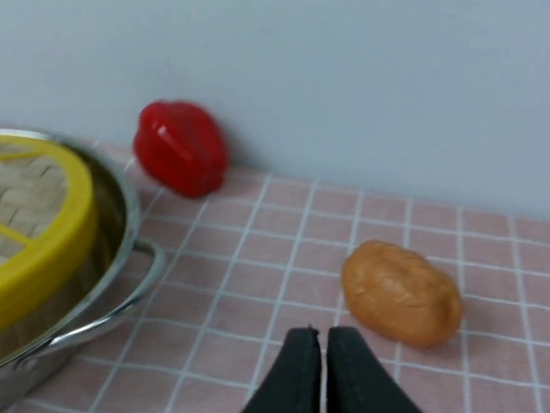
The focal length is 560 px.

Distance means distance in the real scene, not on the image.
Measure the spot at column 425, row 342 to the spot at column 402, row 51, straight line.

8.9 in

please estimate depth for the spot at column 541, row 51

16.1 in

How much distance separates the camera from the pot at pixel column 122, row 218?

14.3 in

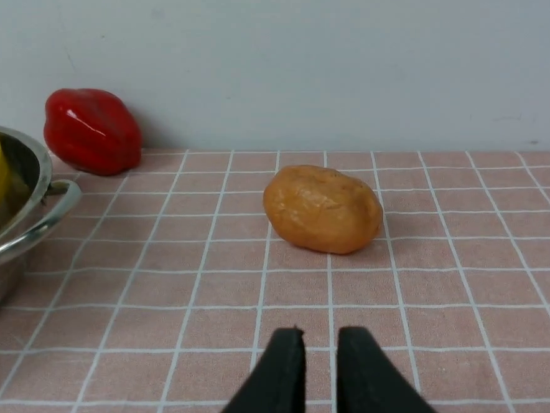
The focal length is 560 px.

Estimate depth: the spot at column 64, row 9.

19.8 in

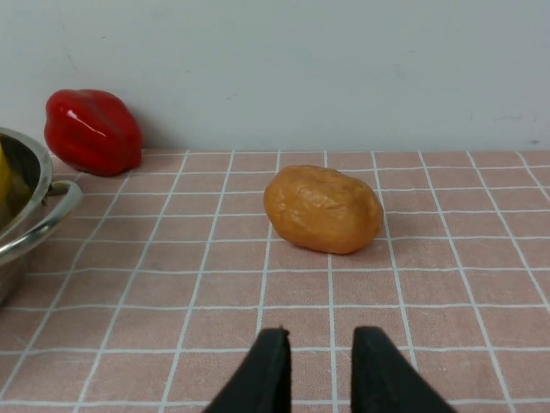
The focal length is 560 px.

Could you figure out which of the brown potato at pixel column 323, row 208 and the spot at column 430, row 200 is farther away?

The spot at column 430, row 200

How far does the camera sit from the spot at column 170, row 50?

20.3 in

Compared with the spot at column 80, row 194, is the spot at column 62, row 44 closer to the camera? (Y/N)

N

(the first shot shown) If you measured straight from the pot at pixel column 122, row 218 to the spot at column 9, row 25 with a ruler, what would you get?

10.7 in

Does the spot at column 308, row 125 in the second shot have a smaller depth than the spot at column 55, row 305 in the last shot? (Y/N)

N

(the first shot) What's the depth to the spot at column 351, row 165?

20.6 in

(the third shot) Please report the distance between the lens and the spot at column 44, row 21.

20.1 in

